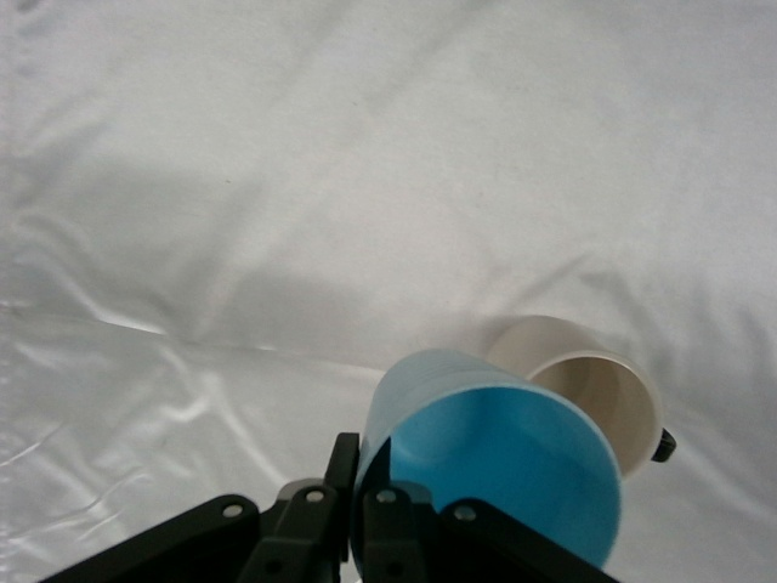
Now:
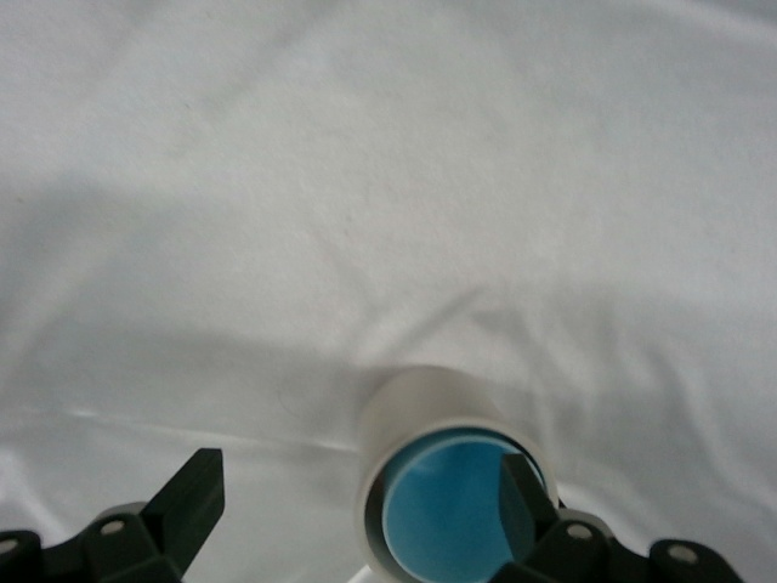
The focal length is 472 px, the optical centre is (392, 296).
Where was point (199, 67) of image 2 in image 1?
[365, 71]
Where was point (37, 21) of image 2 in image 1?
[247, 43]
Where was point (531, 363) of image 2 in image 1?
[630, 318]
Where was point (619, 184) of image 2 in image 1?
[720, 161]
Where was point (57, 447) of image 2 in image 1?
[247, 373]
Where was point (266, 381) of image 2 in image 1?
[407, 327]
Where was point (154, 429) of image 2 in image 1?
[319, 362]
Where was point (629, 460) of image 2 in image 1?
[715, 407]
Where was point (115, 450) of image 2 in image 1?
[289, 377]
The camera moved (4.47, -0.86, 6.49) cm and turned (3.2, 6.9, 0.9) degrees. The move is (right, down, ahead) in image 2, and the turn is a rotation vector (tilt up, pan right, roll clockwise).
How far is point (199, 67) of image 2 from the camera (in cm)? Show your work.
Match in image 1: (365, 71)
Lens distortion: small
With the camera's turn undone = (365, 71) rotated by (-3.2, -6.9, -0.9) degrees = (305, 100)
Disparity in x = 305 - 199 = 106 px
Pixels from centre = 305 - 392 = -87 px
Depth = (focal length * move right - pixels from centre * move ahead) / disparity = (472 * 4.47 - (-87) * 6.49) / 106 = (2109.84 - (-564.63)) / 106 = 2674.47 / 106 = 25.2 cm
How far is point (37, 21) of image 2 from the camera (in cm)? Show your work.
Match in image 1: (247, 43)
Lens distortion: small
With the camera's turn undone = (247, 43) rotated by (-3.2, -6.9, -0.9) degrees = (183, 68)
Disparity in x = 183 - 37 = 146 px
Pixels from centre = 183 - 392 = -209 px
Depth = (focal length * move right - pixels from centre * move ahead) / disparity = (472 * 4.47 - (-209) * 6.49) / 146 = (2109.84 - (-1356.41)) / 146 = 3466.25 / 146 = 23.7 cm
